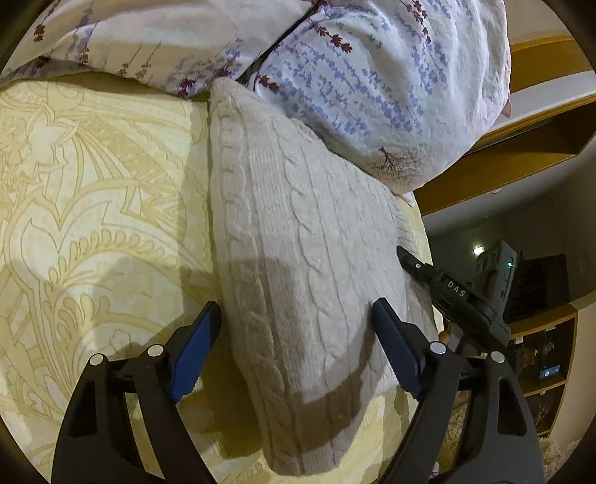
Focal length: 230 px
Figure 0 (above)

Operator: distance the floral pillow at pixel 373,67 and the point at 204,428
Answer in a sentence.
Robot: The distance separating the floral pillow at pixel 373,67 and the point at 204,428 is roughly 27.7 centimeters.
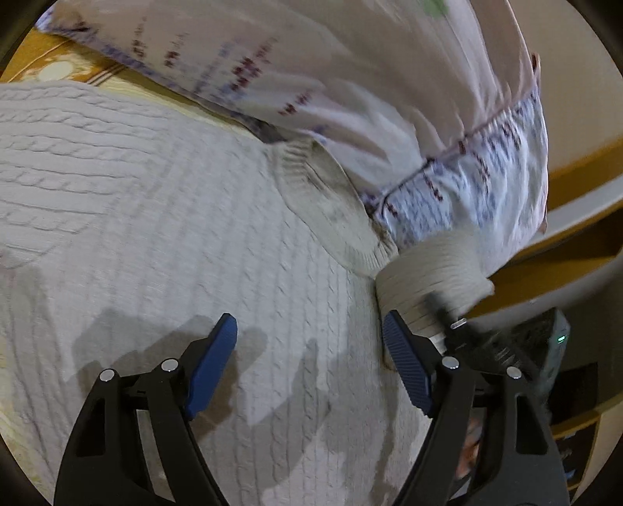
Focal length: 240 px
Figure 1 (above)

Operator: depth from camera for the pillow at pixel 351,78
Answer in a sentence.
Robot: The picture puts the pillow at pixel 351,78 at a depth of 16.0 centimeters.
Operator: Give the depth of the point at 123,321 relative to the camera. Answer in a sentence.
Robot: The estimated depth of the point at 123,321 from the camera is 8.8 centimeters.
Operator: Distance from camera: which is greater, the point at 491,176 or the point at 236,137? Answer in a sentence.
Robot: Comparing the point at 236,137 and the point at 491,176, the more distant object is the point at 491,176.
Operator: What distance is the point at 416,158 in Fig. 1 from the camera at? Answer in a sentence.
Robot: The depth at the point at 416,158 in Fig. 1 is 26.7 centimeters.
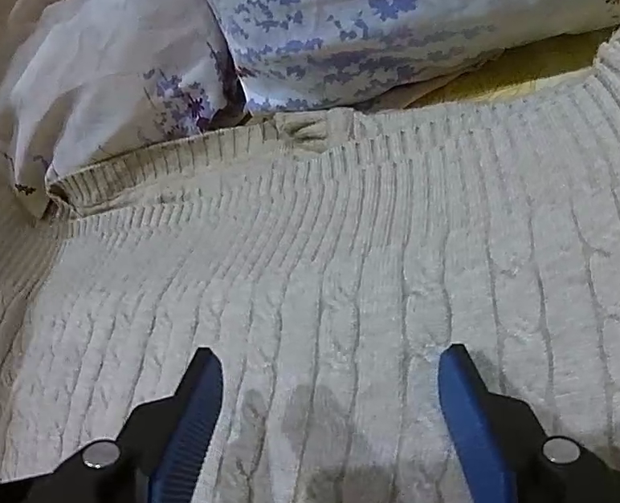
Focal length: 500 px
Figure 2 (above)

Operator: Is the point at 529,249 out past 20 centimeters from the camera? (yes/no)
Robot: no
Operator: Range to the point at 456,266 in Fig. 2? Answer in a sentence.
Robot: The estimated depth of the point at 456,266 in Fig. 2 from the camera is 14.7 centimeters.
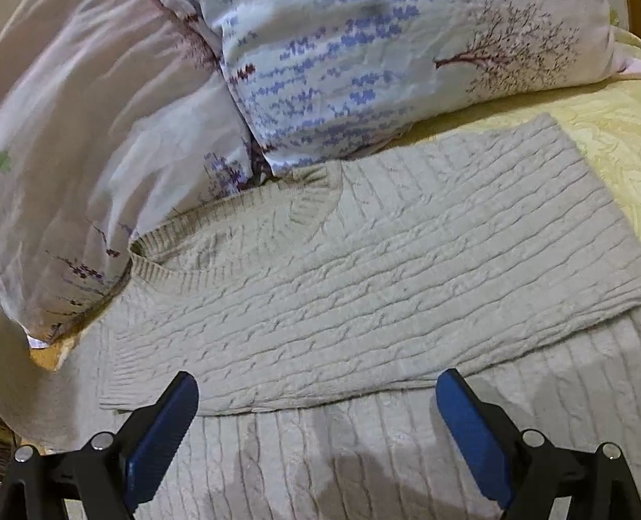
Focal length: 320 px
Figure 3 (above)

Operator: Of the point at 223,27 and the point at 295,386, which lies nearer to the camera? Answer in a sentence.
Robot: Comparing the point at 223,27 and the point at 295,386, the smaller distance from the camera belongs to the point at 295,386.
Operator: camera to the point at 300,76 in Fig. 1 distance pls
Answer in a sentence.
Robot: The camera is separated from the point at 300,76 in Fig. 1 by 15.7 centimeters.
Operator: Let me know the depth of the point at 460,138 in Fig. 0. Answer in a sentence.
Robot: The picture puts the point at 460,138 in Fig. 0 at a depth of 24.8 centimeters.
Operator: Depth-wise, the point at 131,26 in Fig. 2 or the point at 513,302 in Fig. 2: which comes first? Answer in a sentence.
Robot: Comparing how far the point at 131,26 in Fig. 2 and the point at 513,302 in Fig. 2 are from the camera, the nearer is the point at 513,302 in Fig. 2.
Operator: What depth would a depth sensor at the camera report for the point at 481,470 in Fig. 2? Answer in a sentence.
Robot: Looking through the camera, the point at 481,470 in Fig. 2 is about 8.1 centimeters away.
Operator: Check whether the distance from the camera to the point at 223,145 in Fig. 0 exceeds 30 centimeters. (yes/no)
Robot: no
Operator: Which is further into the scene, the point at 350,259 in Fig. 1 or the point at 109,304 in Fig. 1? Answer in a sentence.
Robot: Between the point at 350,259 in Fig. 1 and the point at 109,304 in Fig. 1, the object deeper in the scene is the point at 350,259 in Fig. 1.
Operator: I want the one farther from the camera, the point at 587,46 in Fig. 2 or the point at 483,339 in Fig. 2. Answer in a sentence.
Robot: Out of the point at 587,46 in Fig. 2 and the point at 483,339 in Fig. 2, the one further from the camera is the point at 587,46 in Fig. 2.
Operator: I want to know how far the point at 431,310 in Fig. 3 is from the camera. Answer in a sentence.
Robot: The depth of the point at 431,310 in Fig. 3 is 15.0 centimeters.
